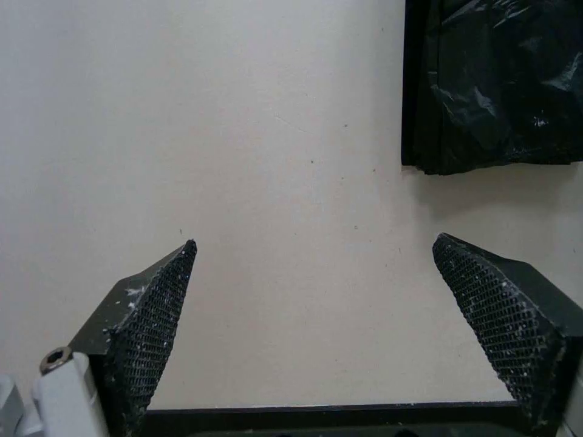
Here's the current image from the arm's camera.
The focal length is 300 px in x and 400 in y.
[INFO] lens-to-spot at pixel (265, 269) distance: 22.1 in
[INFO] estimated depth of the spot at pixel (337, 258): 21.4 in
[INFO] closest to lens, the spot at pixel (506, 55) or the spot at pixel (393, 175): the spot at pixel (506, 55)
